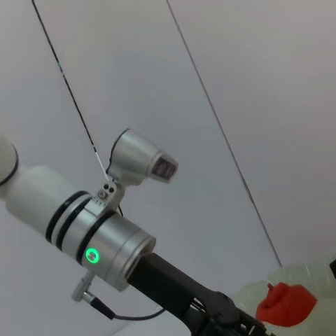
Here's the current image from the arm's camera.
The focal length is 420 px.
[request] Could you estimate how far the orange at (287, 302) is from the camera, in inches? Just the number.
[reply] 20.5
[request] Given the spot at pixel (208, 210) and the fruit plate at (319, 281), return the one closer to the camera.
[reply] fruit plate at (319, 281)
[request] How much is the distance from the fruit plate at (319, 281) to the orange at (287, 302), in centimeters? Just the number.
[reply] 10.7
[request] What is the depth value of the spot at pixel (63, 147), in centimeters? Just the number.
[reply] 99.1
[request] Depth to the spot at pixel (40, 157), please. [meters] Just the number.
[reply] 0.966
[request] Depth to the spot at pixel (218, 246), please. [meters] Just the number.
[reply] 0.822
